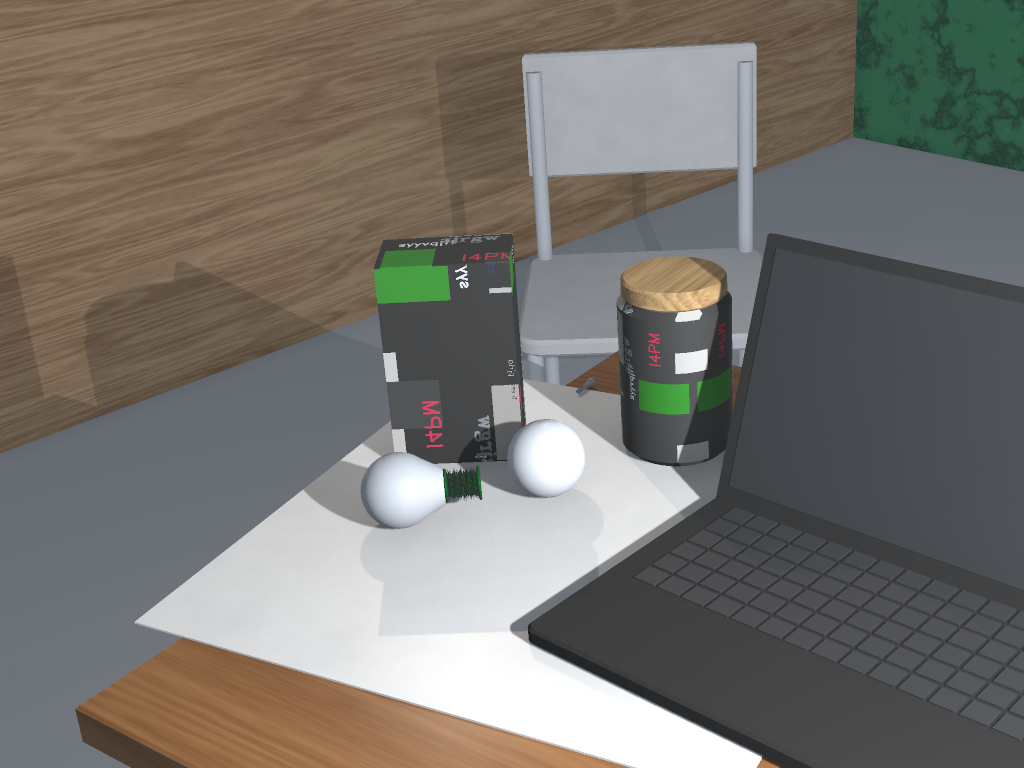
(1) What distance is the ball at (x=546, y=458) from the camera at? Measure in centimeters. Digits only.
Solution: 105.7
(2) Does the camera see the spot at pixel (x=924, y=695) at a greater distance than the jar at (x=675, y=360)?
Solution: no
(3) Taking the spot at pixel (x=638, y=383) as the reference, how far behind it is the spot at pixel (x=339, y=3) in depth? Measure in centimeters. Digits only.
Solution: 245.4
